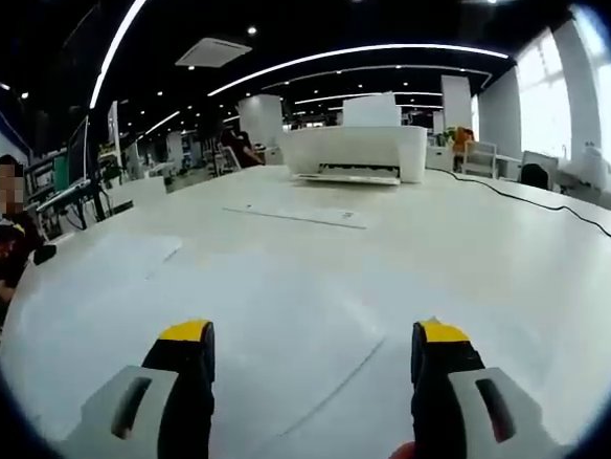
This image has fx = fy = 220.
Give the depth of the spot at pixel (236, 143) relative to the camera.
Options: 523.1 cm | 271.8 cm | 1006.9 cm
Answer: 271.8 cm
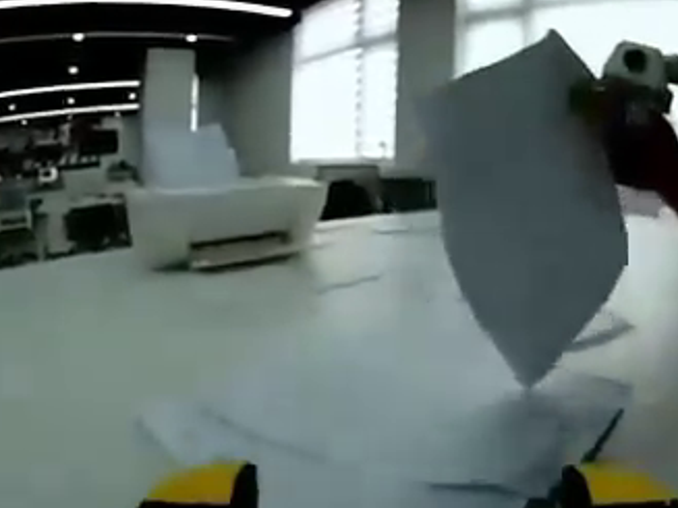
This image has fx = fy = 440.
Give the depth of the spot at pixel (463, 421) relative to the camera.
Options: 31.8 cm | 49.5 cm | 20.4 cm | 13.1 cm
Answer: 31.8 cm
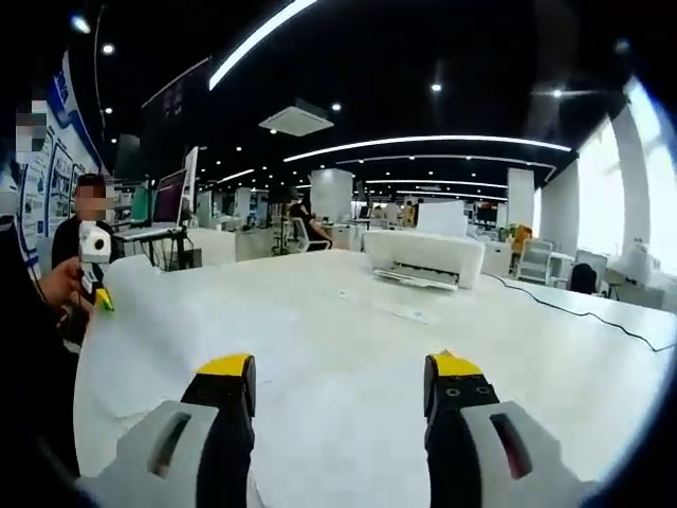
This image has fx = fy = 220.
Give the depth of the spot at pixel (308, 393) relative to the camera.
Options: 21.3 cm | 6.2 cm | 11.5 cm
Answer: 21.3 cm
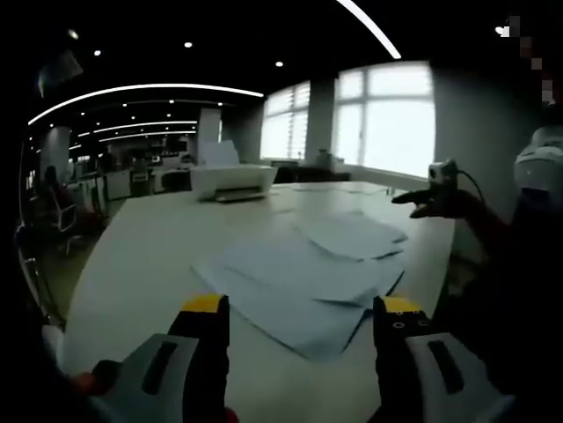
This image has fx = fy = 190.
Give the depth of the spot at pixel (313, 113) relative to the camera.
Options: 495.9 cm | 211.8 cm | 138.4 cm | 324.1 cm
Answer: 324.1 cm
